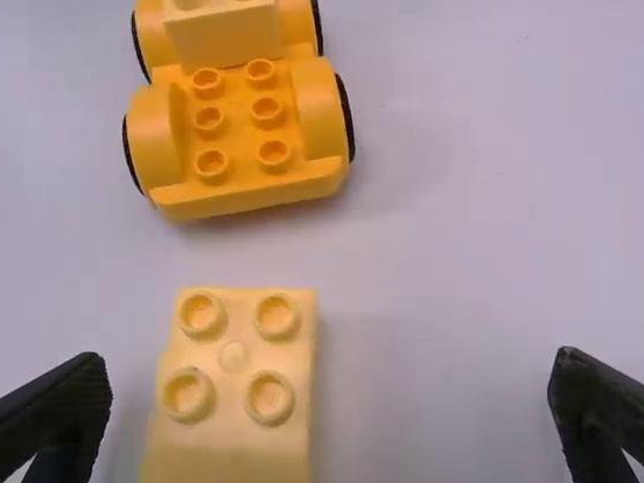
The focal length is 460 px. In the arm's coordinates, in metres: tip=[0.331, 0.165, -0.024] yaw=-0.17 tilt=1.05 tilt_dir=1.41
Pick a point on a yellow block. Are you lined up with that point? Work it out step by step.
Yellow block: at (231, 415)
Where the gripper would land if lowered vertically: (330, 394)
Offset right in the picture ≈ -0.019 m
Offset up in the picture ≈ -0.008 m
Picture right, in the arm's axes = (cos(yaw), sin(yaw)) = (cos(-0.17), sin(-0.17)) = (0.986, -0.169)
Picture up, in the arm's axes = (-sin(yaw), cos(yaw)) = (0.169, 0.986)
Move = offset right × picture right + offset up × picture up = -0.019 × (0.986, -0.169) + (-0.008) × (0.169, 0.986) = (-0.020, -0.005) m
New position = tip + move = (0.331, 0.165) + (-0.020, -0.005) = (0.311, 0.160) m
Length of the move = √((-0.020)² + (-0.005)²) = 0.021 m
Lined up (within 0.02 m)? 0.021 ≥ 0.02, so no
